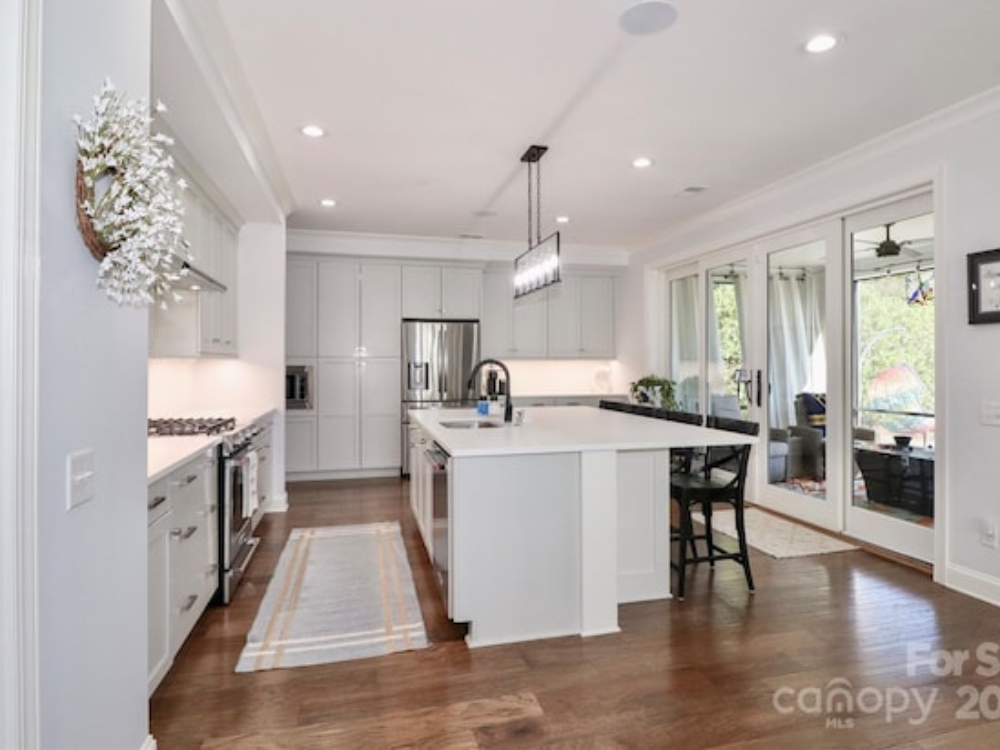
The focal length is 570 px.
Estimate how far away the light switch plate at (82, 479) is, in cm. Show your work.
Edges: (80, 450), (80, 506)
True size ≈ 13.2 cm
Size in pixels = 506 - 450 = 56 px
Depth = focal length * true size / size in pixels = 570 * 13.2 / 56 = 134.4 cm
